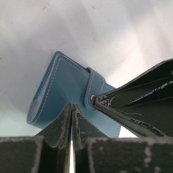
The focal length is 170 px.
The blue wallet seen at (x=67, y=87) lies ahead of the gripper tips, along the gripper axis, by 2 centimeters.
